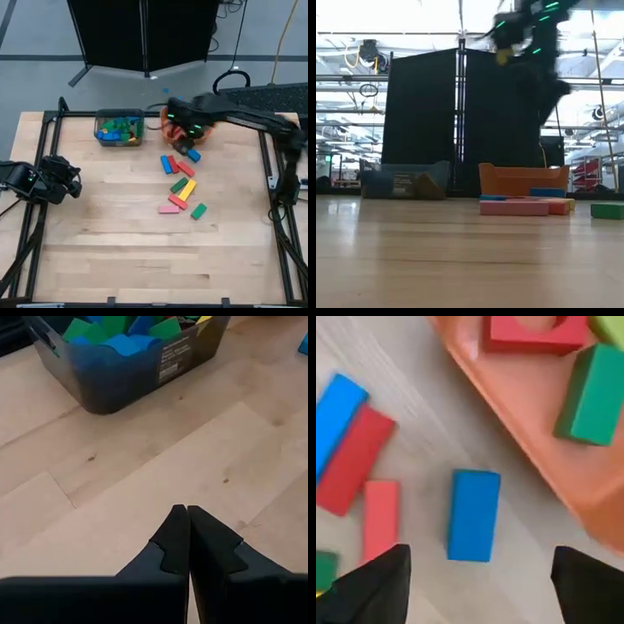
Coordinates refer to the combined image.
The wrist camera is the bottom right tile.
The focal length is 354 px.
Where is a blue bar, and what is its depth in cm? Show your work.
Location: (474, 514)
Endpoints: (467, 561), (477, 470)
Size in the image = √((477 - 467)² + (561 - 470)²) = 92 px
Real size ≈ 6.3 cm
Depth = focal length × real size / size in the image = 354 × 6.3 / 92 = 24.2 cm
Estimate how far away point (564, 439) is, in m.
0.253
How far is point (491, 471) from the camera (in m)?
0.260
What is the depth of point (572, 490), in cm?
26.4
